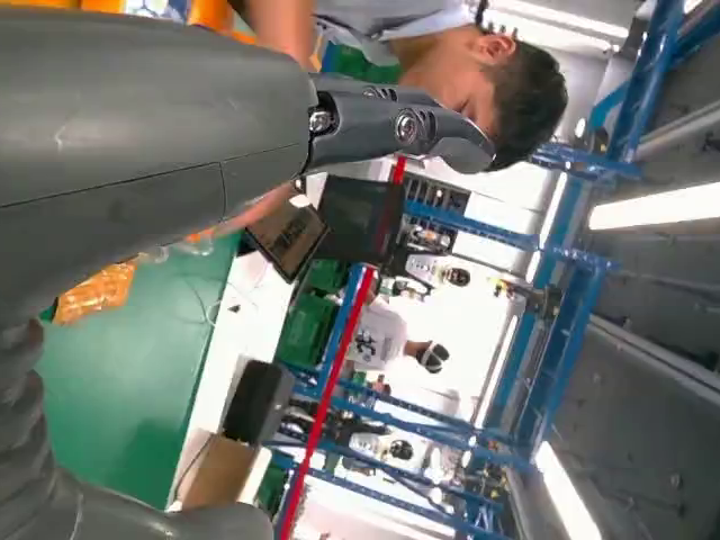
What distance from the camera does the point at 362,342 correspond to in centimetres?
272.6

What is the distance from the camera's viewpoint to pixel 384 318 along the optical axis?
270.6 centimetres

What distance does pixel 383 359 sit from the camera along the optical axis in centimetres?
271.7

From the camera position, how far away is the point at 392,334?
2704mm
